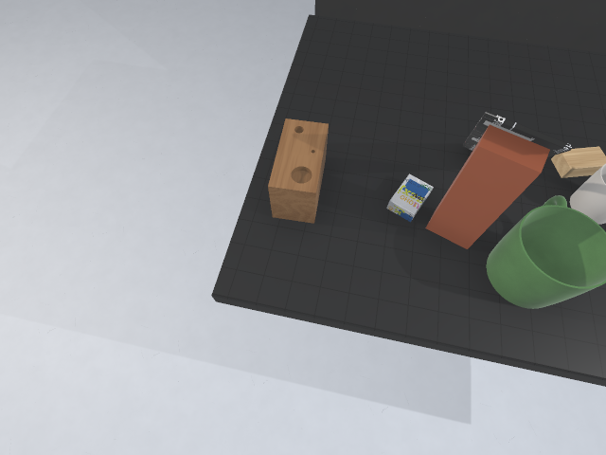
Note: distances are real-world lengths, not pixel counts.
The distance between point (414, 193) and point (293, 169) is 6.5 inches.
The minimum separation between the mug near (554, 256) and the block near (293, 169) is 8.5 inches.
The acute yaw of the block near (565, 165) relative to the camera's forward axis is 84 degrees.
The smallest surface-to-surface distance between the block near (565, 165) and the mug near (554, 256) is 3.7 inches.
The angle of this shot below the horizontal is 62 degrees.
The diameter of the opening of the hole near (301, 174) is 1.0 inches.
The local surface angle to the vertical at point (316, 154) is 88 degrees.
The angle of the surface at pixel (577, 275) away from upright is 3 degrees.
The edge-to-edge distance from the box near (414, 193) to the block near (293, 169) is 3.6 inches.
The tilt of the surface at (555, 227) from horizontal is 88 degrees.
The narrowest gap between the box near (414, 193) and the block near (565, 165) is 7.6 inches.
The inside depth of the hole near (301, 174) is 0.3 inches.
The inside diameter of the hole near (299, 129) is 0.5 inches.
